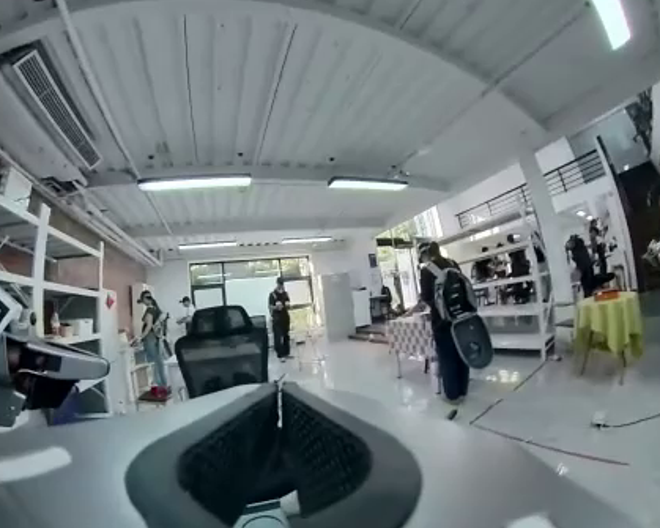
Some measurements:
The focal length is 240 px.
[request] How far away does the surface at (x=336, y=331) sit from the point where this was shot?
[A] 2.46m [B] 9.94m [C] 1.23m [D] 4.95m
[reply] D
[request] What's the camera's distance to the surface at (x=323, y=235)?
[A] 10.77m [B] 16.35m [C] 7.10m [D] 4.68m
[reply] D
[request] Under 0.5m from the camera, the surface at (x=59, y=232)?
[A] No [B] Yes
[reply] A
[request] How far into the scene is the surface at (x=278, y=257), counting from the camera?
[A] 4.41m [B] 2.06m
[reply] A
